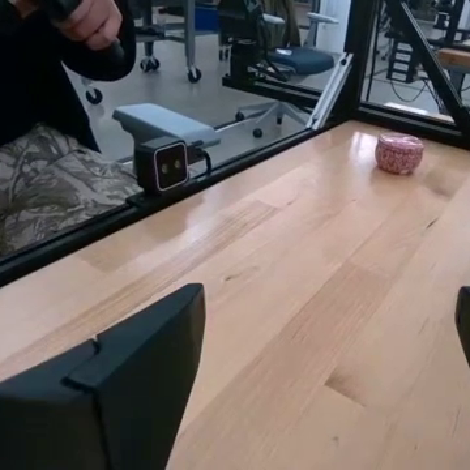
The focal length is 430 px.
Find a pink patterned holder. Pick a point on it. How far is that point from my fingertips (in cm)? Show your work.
Where the fingertips would meet: pixel (337, 307), depth ≈ 10.9 cm
Pink patterned holder: pixel (397, 148), depth ≈ 54.2 cm
Ahead = object depth - fingertip depth = 54.2 - 10.9 = 43.3 cm
Right of the fingertips ≈ 11.9 cm
Down from the fingertips ≈ -12.9 cm
Total distance = √(ahead² + right² + down²) = √(43.3² + 11.9² + (-12.9)²) = 46.7 cm
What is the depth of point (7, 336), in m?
0.265
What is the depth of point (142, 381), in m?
0.073
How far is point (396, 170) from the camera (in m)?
0.553
